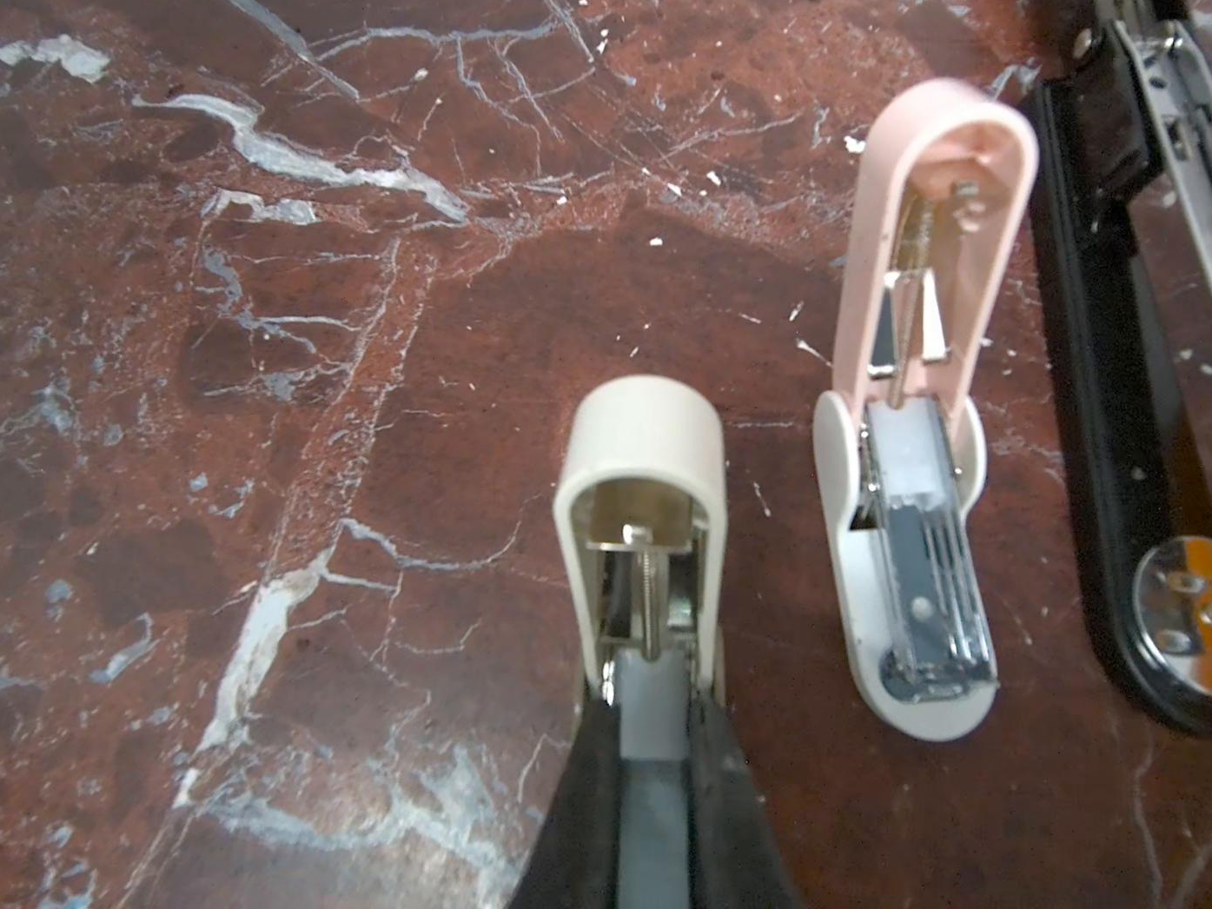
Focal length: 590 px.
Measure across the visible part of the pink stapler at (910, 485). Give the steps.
Physical size ≈ 11.0 cm
Endpoints: (892, 724), (941, 79)
Size in pixels = √((941 - 892)² + (724 - 79)²) = 647 px
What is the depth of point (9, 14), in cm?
21.2
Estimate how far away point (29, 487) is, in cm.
15.2
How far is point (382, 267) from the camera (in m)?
0.167
